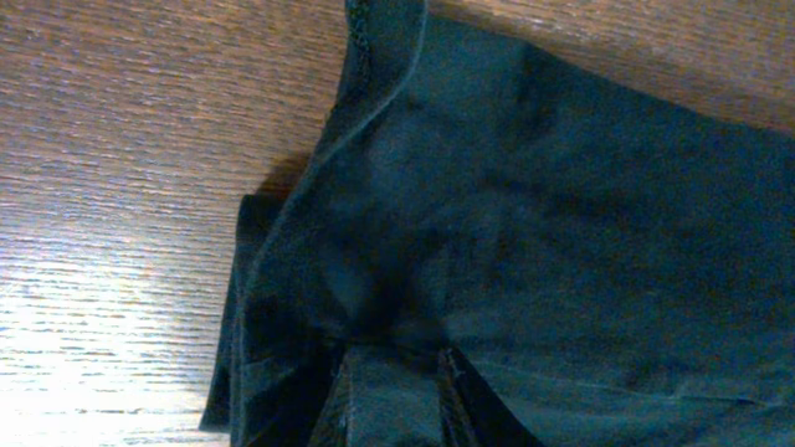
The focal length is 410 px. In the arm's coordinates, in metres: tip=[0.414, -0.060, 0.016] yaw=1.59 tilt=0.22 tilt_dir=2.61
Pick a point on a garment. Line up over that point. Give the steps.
Garment: at (531, 224)
Going straight down, the gripper lands at: (386, 323)
Gap right in the picture ≈ 0.041 m
Gap up in the picture ≈ 0.029 m
Picture right, in the arm's axes = (cos(yaw), sin(yaw)) = (cos(1.59), sin(1.59)) = (-0.019, 1.000)
Picture up, in the arm's axes = (-sin(yaw), cos(yaw)) = (-1.000, -0.019)
Move = gap right × picture right + gap up × picture up = 0.041 × (-0.019, 1.000) + 0.029 × (-1.000, -0.019) = (-0.030, 0.040) m
Goal = tip + move = (0.414, -0.060) + (-0.030, 0.040) = (0.384, -0.020) m
Length of the move = √((-0.030)² + 0.040²) = 0.050 m
Already lined up (within 0.02 m)? 0.050 ≥ 0.02, so no
